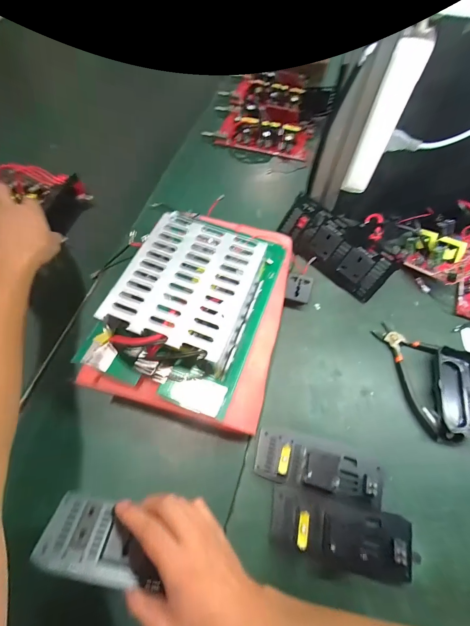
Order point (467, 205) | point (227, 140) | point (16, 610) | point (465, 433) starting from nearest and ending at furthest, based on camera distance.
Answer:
point (16, 610) < point (465, 433) < point (467, 205) < point (227, 140)

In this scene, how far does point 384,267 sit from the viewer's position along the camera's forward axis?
42.1cm

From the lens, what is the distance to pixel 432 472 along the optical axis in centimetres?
34.4

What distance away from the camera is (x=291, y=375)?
393 mm

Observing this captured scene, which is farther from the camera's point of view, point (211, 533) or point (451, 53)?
point (451, 53)

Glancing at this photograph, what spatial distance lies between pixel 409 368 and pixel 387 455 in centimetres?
11.6

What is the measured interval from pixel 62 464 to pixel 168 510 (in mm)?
149

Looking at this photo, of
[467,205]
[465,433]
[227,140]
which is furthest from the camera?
[227,140]

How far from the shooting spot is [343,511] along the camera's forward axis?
1.034 feet

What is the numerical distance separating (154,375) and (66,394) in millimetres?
145

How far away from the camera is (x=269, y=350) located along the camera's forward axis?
1.227 feet

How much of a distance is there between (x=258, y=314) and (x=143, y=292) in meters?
0.14

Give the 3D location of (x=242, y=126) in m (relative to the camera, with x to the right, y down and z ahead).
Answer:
(0.015, -0.388, 0.611)

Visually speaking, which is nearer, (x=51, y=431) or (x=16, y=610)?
(x=16, y=610)

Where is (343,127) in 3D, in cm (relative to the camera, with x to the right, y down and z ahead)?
(13.4, -23.0, 36.5)

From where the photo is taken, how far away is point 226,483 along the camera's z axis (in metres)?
0.36

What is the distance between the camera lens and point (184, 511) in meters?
0.28

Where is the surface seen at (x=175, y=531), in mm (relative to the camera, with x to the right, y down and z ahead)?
(-53, 195, 262)

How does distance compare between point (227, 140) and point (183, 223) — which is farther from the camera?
point (227, 140)

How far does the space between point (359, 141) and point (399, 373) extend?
1.002 feet

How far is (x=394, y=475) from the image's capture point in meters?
0.34

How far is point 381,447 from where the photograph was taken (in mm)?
352

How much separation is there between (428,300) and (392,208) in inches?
7.29
